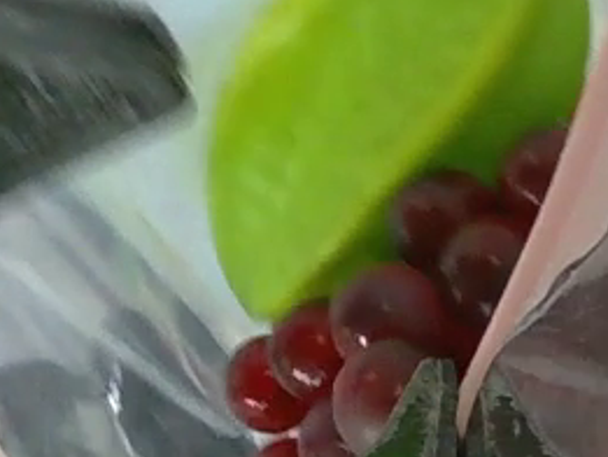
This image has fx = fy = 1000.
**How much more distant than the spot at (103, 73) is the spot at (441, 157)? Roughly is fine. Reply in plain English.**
Relative to the camera, the spot at (441, 157) is deeper than the spot at (103, 73) by 25 mm.

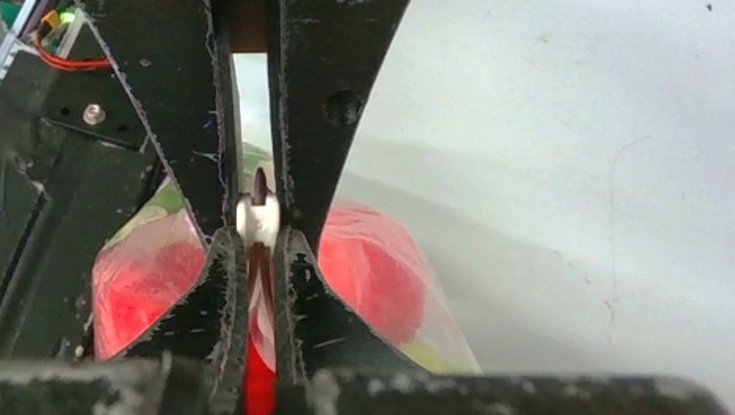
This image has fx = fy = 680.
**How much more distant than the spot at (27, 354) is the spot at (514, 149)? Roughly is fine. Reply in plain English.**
Relative to the camera, the spot at (514, 149) is deeper than the spot at (27, 354) by 125 mm.

